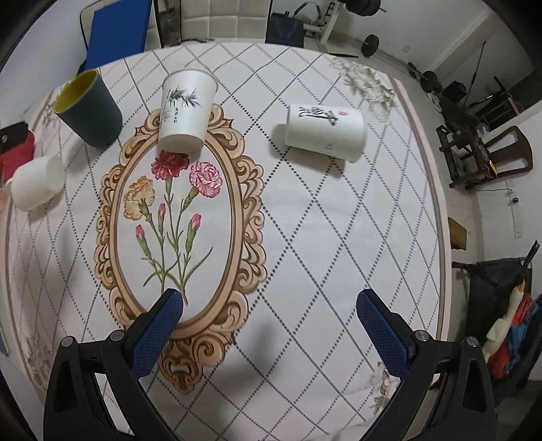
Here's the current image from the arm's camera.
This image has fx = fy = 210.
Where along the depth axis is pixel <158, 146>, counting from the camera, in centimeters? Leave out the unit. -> 22.6
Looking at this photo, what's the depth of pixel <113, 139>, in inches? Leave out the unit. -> 8.4
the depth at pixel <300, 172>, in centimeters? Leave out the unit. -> 24.7
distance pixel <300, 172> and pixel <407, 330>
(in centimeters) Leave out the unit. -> 21.4
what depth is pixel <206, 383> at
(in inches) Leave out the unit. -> 7.5
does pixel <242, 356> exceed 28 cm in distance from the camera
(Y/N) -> N
